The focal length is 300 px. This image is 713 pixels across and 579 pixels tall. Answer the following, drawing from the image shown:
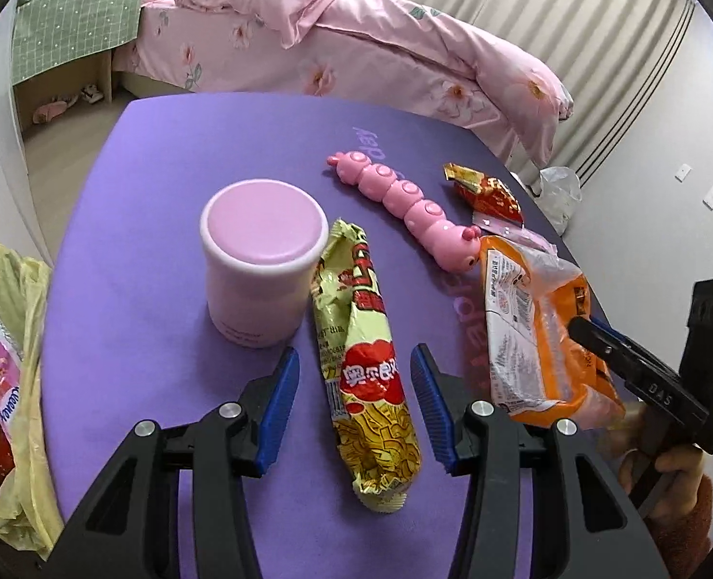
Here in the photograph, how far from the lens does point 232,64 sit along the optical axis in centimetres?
61.2

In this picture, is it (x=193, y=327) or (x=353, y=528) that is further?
(x=193, y=327)

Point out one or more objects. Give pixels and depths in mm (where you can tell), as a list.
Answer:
- yellow-green snack packet (364, 356): 113 mm
- pink-lidded cup (260, 260): 96 mm
- pink caterpillar toy (405, 207): 220 mm
- red wrapper (489, 192): 262 mm
- orange bag (539, 341): 190 mm
- trash bag (5, 361)

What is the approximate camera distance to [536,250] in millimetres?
200

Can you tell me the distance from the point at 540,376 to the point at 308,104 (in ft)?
1.204

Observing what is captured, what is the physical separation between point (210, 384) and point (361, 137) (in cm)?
28.3

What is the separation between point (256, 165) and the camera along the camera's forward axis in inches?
8.59

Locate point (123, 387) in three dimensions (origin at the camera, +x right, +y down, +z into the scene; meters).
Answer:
(-0.112, 0.048, 0.105)

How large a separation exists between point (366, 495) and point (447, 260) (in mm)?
159

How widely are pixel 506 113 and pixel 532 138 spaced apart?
2.69 inches

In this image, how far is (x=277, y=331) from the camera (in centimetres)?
13.8

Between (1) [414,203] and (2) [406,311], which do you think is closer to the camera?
(2) [406,311]

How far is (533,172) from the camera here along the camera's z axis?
6.277 feet

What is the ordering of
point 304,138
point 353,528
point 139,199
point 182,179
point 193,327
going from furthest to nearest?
point 304,138, point 182,179, point 139,199, point 193,327, point 353,528

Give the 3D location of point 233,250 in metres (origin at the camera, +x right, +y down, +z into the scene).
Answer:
(-0.042, -0.013, 0.094)

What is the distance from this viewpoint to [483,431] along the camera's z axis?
2.72 inches

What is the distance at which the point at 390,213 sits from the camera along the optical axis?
23.6cm

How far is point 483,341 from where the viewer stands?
0.197 meters
